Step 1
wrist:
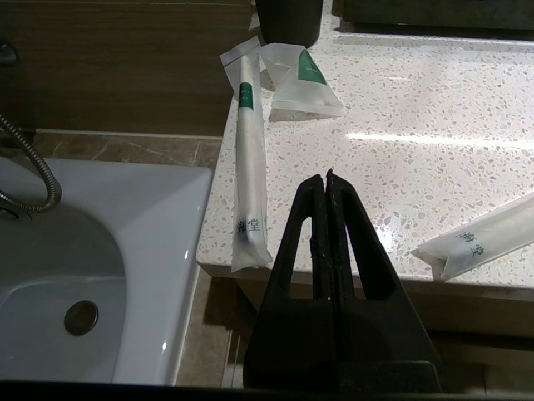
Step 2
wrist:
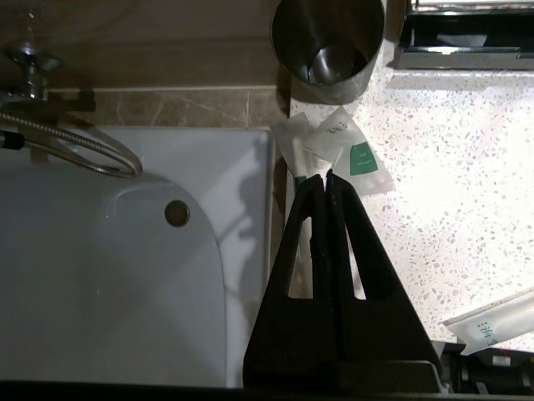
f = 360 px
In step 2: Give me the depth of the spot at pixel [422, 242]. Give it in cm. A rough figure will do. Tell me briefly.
Approximately 33 cm.

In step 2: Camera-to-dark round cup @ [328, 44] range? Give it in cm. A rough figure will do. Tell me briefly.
Around 34 cm.

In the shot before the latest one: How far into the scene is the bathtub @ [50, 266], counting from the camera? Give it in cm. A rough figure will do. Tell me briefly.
I'd estimate 90 cm.

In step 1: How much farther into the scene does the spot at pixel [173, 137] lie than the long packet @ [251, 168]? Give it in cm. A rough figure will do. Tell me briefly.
By about 38 cm.

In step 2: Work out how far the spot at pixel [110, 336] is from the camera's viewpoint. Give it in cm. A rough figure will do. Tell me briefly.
Roughly 106 cm.

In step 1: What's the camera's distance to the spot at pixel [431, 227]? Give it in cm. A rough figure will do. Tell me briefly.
The depth is 26 cm.

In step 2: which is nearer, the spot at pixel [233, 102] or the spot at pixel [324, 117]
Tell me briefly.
The spot at pixel [324, 117] sits closer.

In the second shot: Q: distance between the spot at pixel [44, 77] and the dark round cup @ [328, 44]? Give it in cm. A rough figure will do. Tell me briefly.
42 cm

